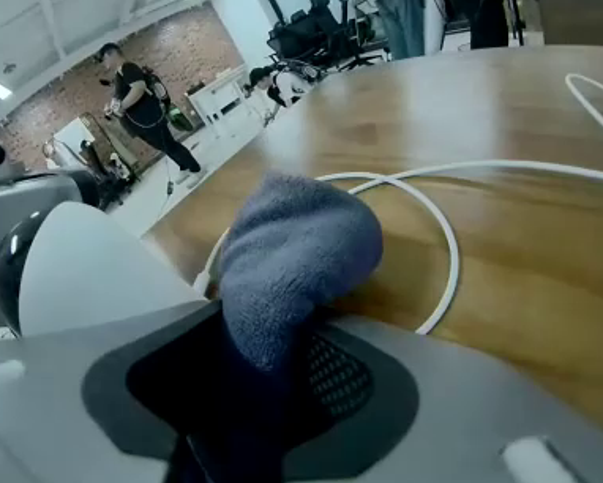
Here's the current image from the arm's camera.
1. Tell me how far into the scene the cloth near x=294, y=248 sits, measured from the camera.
3.4 inches.
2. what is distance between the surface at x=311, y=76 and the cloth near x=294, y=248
Approximately 98.3 inches.
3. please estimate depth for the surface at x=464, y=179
Looks like 5.5 inches.
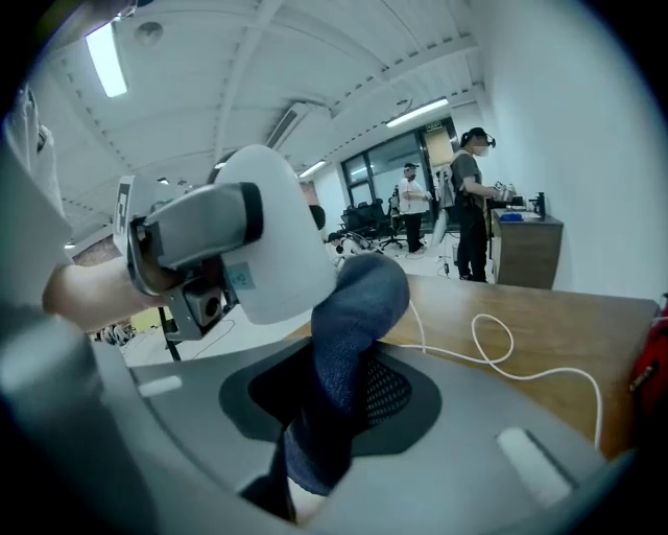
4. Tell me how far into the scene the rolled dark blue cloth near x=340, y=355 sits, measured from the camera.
3.1 inches.
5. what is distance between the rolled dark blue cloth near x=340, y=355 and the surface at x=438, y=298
Approximately 15.6 inches.
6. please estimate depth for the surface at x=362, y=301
Looks like 3.4 inches.
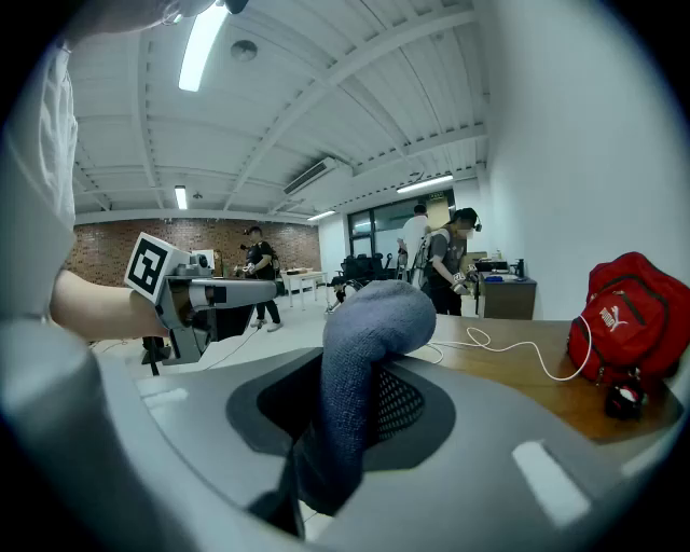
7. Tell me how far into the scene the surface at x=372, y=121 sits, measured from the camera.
69.3 inches.
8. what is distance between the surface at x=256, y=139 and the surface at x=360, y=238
Approximately 154.3 inches.
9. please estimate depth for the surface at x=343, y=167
Looks like 107.1 inches.
